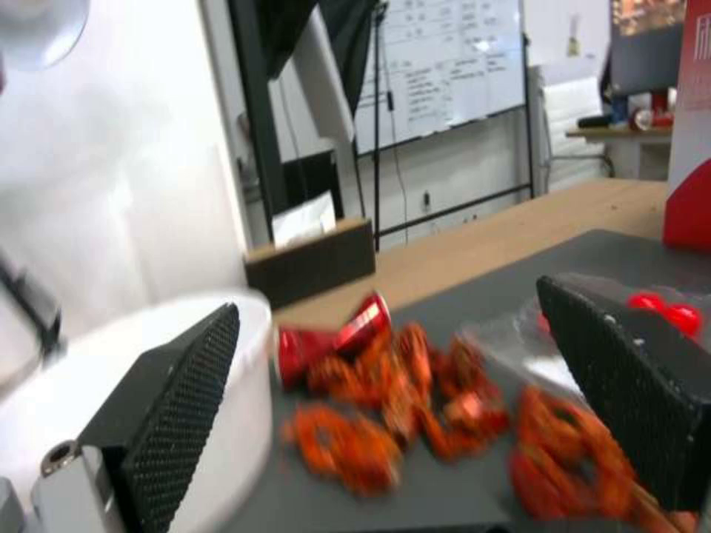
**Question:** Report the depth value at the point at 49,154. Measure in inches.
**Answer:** 22.7 in.

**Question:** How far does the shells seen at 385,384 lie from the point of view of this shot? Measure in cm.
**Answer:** Maybe 33.1 cm.

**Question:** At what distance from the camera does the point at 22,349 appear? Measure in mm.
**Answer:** Roughly 618 mm from the viewpoint.

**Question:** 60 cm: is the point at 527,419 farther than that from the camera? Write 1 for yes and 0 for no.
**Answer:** 0

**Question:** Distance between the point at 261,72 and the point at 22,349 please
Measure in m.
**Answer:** roughly 0.588 m

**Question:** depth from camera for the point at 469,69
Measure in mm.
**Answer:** The point at 469,69 sits about 2658 mm away.

